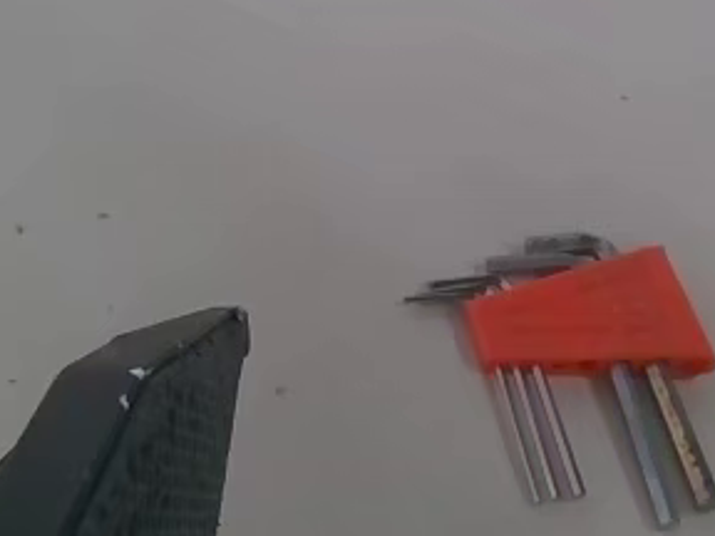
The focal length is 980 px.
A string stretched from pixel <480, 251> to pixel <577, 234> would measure 0.9 inches.
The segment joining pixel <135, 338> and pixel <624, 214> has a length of 6.2 inches.
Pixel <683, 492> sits 7.1 inches from the camera.
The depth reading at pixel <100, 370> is 3.1 inches.
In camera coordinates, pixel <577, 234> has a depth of 8.4 inches.
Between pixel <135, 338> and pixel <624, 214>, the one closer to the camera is pixel <135, 338>.
